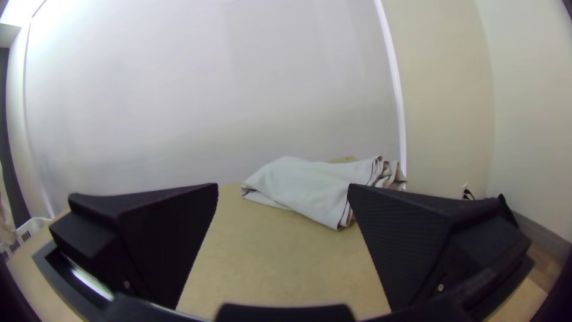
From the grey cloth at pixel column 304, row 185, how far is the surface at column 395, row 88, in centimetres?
It's about 53.2 cm.
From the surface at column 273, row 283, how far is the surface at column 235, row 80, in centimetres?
It's about 53.9 cm.
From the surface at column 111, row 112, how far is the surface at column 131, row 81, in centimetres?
It's about 14.7 cm.
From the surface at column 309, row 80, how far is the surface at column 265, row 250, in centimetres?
It's about 50.2 cm.
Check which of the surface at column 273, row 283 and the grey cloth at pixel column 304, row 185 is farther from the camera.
That's the grey cloth at pixel column 304, row 185.
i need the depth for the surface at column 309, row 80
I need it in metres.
Depth: 0.619 m.
